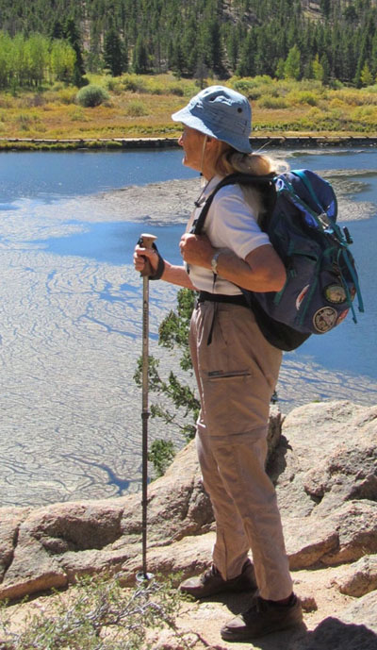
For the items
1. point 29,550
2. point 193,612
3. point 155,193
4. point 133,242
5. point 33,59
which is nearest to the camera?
point 193,612

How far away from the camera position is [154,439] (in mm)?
6973

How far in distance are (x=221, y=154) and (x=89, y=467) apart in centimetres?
476

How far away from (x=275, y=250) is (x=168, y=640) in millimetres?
1080

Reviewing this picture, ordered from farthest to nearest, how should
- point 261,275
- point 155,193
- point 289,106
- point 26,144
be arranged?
point 289,106 > point 26,144 > point 155,193 > point 261,275

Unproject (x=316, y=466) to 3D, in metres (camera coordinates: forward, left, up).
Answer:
(3.32, -0.49, -0.55)

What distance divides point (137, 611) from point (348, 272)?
3.48 feet

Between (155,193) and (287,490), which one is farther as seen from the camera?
(155,193)

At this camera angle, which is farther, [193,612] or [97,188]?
[97,188]

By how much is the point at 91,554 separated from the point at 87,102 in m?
61.8

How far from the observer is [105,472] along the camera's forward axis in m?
6.59

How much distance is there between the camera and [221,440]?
7.47 feet

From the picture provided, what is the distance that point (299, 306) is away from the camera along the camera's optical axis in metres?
2.16

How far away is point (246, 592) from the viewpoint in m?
2.58

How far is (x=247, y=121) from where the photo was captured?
89.7 inches

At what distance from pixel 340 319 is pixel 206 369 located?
0.37 metres

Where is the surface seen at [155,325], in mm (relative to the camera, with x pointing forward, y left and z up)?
(9102, 344, -10)

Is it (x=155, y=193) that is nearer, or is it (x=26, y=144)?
(x=155, y=193)

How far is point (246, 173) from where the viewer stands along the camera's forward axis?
7.22 ft

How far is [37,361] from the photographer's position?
28.1 ft

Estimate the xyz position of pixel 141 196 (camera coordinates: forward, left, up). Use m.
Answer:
(19.03, 1.03, 2.84)

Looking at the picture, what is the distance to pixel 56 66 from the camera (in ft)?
256

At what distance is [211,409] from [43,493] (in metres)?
4.26
